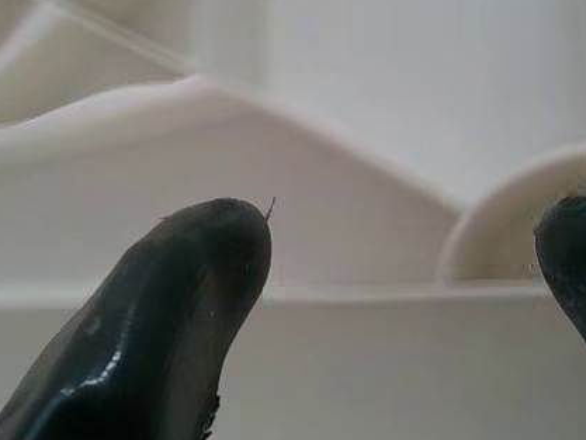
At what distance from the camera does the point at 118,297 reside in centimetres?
6.8

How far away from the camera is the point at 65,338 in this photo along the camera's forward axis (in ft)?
0.214

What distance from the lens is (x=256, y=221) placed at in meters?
0.100

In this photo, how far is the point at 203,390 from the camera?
2.97 inches

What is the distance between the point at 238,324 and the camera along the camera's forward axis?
95mm

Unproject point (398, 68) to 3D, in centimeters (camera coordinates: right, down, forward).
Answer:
(2.7, -4.0, 14.4)

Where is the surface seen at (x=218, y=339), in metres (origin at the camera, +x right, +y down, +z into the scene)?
(-0.010, 0.017, 0.082)

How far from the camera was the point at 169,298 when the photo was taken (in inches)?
2.68

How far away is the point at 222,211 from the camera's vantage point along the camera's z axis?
0.307 feet

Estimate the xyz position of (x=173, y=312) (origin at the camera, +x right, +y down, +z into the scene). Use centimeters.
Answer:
(-1.3, 1.1, 6.7)

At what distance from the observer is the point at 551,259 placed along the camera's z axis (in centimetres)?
9.3

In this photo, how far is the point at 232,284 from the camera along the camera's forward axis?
0.288ft
